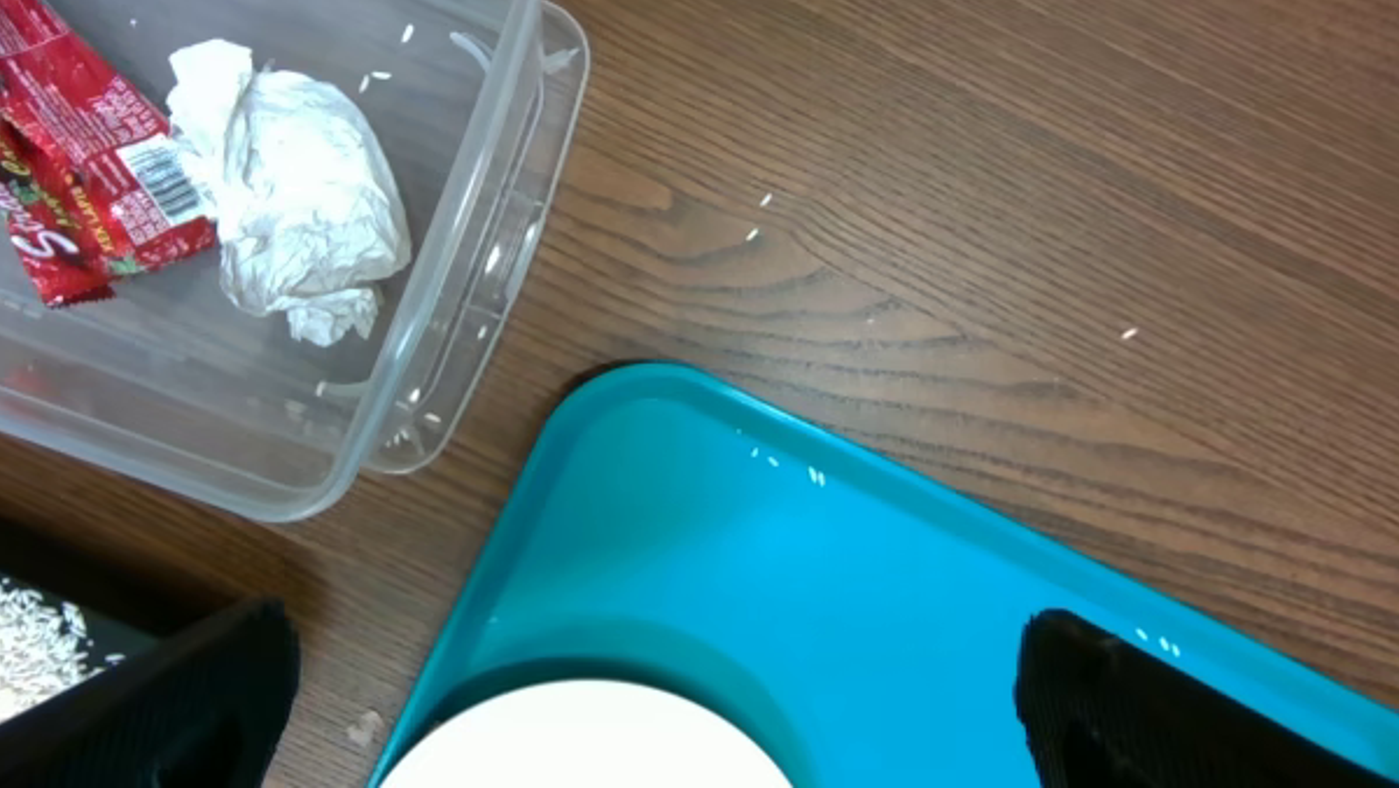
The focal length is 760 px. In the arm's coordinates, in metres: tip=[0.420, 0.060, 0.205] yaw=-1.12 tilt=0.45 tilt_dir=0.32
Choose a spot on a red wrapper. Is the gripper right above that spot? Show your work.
Red wrapper: at (68, 136)
Going straight down, the gripper lands at: (624, 448)
Error right in the picture ≈ -0.179 m
Error up in the picture ≈ 0.105 m
Picture right, in the arm's axes = (cos(yaw), sin(yaw)) = (cos(-1.12), sin(-1.12)) = (0.436, -0.900)
Picture up, in the arm's axes = (-sin(yaw), cos(yaw)) = (0.900, 0.436)
Move = error right * picture right + error up * picture up = -0.179 * (0.436, -0.900) + 0.105 * (0.900, 0.436) = (0.016, 0.207) m
Goal = tip + move = (0.420, 0.060) + (0.016, 0.207) = (0.436, 0.267) m
Length of the move = sqrt(0.016^2 + 0.207^2) = 0.208 m
Lined up (within 0.02 m)? 0.208 >= 0.02, so no
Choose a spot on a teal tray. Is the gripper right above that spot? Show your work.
Teal tray: at (728, 563)
Going straight down, the gripper lands at: (624, 448)
Error right in the picture ≈ 0.042 m
Error up in the picture ≈ -0.046 m
Picture right, in the arm's axes = (cos(yaw), sin(yaw)) = (cos(-1.12), sin(-1.12)) = (0.436, -0.900)
Picture up, in the arm's axes = (-sin(yaw), cos(yaw)) = (0.900, 0.436)
Move = error right * picture right + error up * picture up = 0.042 * (0.436, -0.900) + (-0.046) * (0.900, 0.436) = (-0.023, -0.058) m
Goal = tip + move = (0.420, 0.060) + (-0.023, -0.058) = (0.397, 0.002) m
Length of the move = sqrt((-0.023)^2 + (-0.058)^2) = 0.062 m
Lined up (within 0.02 m)? 0.062 >= 0.02, so no
